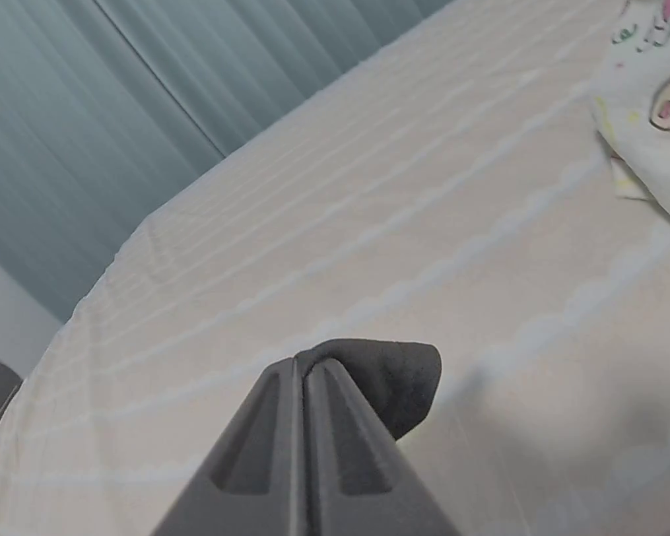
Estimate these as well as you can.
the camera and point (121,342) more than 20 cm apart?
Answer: Yes
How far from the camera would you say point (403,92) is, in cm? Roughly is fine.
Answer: 49
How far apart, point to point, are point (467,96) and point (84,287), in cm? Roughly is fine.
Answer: 213
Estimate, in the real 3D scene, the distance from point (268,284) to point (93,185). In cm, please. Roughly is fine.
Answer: 152
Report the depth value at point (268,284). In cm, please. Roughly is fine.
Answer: 33
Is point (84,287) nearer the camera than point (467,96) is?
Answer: No
